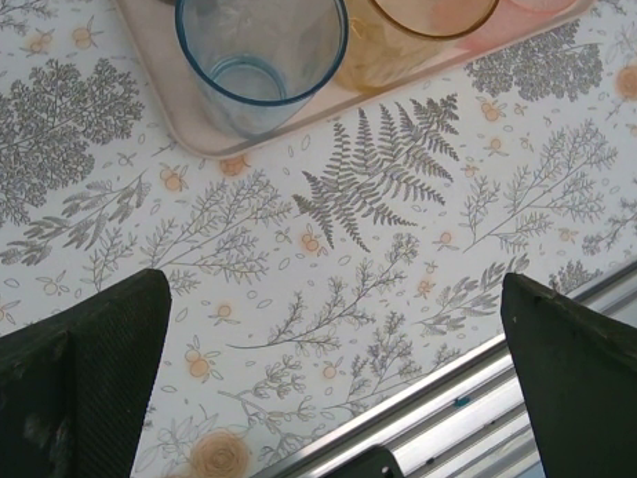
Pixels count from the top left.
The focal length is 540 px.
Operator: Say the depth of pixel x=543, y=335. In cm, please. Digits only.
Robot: 11.8
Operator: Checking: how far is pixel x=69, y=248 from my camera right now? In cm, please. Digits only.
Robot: 36.8
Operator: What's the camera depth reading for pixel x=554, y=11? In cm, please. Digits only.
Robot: 44.2
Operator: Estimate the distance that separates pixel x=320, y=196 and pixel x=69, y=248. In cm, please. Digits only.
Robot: 17.8
